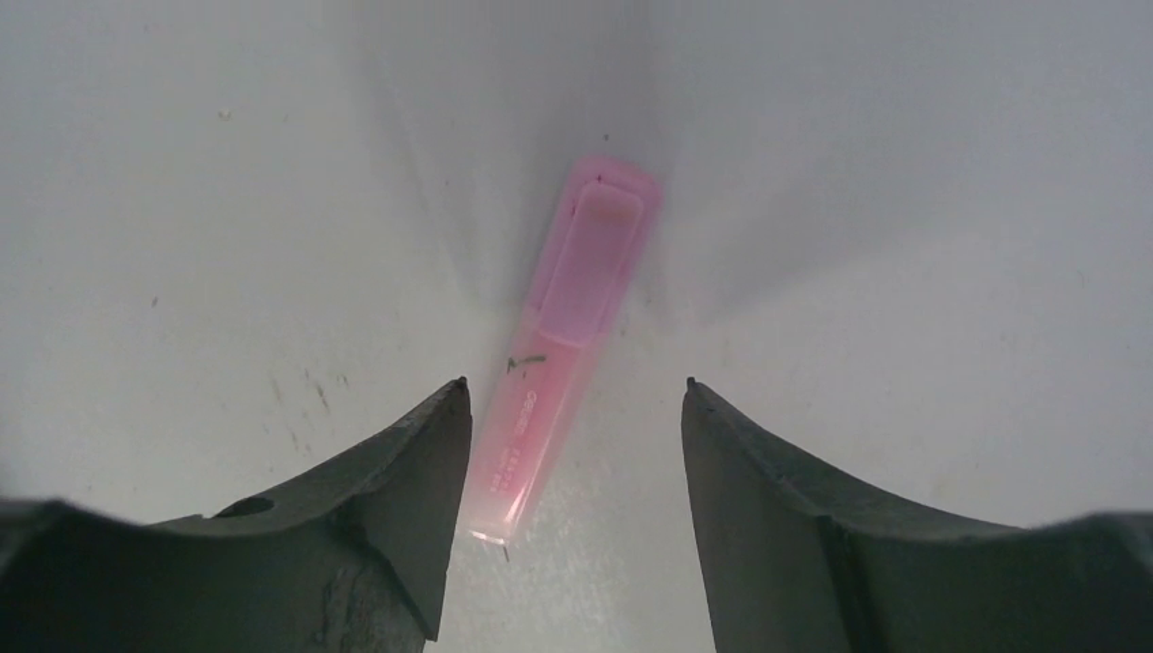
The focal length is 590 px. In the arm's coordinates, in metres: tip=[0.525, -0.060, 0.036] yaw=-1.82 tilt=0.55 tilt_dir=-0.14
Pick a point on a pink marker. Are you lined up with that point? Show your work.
Pink marker: pixel (611, 197)
Spot straight below the gripper: (577, 376)
Gap right in the image ≈ 0.008 m
Gap up in the image ≈ 0.047 m
Image right, in the arm's axes = (cos(yaw), sin(yaw)) = (cos(-1.82), sin(-1.82)) = (-0.247, -0.969)
Image up, in the arm's axes = (-sin(yaw), cos(yaw)) = (0.969, -0.247)
Move = gap right × image right + gap up × image up = 0.008 × (-0.247, -0.969) + 0.047 × (0.969, -0.247) = (0.044, -0.019) m
Target = tip + move = (0.525, -0.060) + (0.044, -0.019) = (0.569, -0.079) m
Length of the move = √(0.044² + (-0.019)²) = 0.048 m
Lined up (within 0.02 m)? 0.048 ≥ 0.02, so no
